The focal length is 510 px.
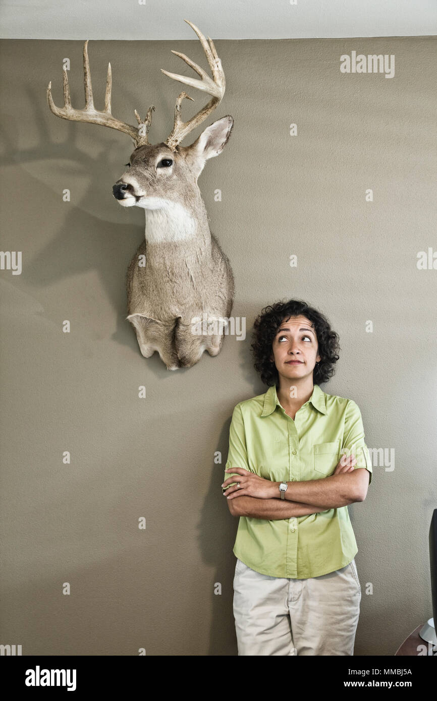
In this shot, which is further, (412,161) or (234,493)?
(412,161)

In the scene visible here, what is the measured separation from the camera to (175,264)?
203 cm

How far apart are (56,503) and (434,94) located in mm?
2437

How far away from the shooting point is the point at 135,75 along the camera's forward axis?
7.48 feet

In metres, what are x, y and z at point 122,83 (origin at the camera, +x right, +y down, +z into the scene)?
(-0.43, -1.19, 2.27)

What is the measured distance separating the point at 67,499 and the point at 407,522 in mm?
1456

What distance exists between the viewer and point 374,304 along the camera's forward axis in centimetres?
221

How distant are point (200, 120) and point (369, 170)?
2.61 ft

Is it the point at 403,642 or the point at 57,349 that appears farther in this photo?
the point at 57,349

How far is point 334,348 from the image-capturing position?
2129 millimetres

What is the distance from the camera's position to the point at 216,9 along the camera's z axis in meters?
2.13

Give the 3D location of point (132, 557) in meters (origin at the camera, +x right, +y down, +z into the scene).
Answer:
(-0.36, 0.88, 2.17)

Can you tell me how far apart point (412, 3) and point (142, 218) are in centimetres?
141

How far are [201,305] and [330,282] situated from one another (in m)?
0.58

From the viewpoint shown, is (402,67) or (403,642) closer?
(403,642)

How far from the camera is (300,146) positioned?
7.39ft

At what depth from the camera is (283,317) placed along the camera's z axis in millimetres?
2086

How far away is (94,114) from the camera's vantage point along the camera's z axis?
194 cm

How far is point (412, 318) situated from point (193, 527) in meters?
1.30

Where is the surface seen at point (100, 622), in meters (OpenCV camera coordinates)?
(-0.50, 1.15, 2.15)

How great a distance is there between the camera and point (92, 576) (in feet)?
7.13
